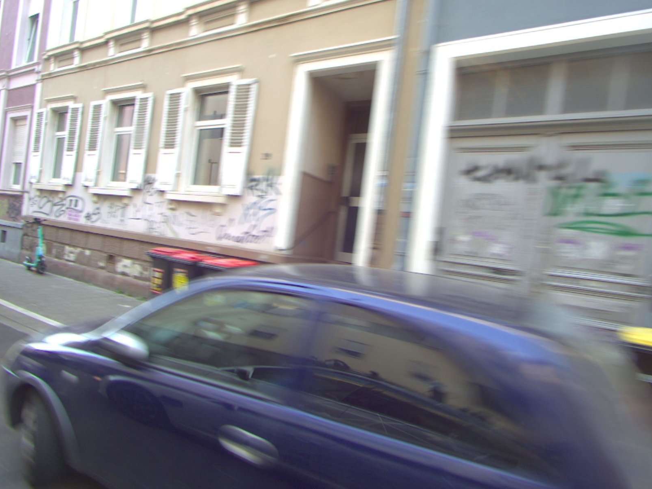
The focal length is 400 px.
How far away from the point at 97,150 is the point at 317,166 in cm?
536

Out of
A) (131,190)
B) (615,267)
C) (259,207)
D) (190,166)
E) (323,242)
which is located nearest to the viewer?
(615,267)

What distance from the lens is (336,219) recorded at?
7028 mm

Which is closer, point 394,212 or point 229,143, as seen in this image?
point 394,212

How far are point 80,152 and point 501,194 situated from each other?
897 cm

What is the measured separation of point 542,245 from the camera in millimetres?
4441

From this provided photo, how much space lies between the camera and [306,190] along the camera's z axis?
632 cm

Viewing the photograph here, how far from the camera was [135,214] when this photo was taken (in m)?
7.90

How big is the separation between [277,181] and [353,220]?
7.94ft

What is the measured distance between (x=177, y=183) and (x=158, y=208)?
67 cm

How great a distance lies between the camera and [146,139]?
7.81 m

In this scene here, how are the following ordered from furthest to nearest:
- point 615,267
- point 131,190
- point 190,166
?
point 131,190, point 190,166, point 615,267

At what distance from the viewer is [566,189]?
4.37m

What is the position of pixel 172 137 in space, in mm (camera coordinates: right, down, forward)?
(-2836, -1886, 7372)

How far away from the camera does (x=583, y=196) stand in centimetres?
429

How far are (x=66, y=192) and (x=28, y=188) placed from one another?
1.96 meters

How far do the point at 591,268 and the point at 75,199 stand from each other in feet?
32.5

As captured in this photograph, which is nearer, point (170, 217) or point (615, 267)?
point (615, 267)

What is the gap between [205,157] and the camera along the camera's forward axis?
7.86 m

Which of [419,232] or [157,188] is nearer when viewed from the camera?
[419,232]

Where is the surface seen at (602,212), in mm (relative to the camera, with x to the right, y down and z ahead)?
(2815, -308, 4194)

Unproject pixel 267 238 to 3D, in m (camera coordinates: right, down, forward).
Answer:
(-0.90, -0.09, 6.18)

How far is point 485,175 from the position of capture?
4.79m
